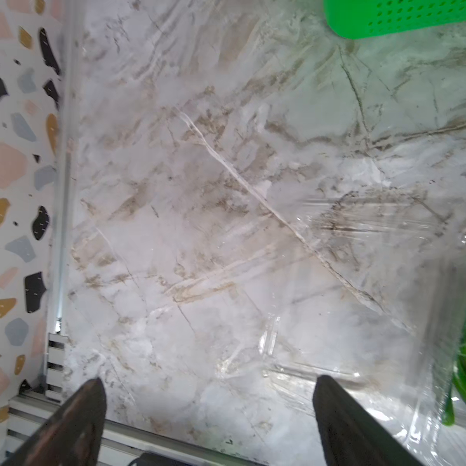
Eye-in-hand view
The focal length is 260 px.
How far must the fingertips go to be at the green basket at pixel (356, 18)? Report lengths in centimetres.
29.8 cm
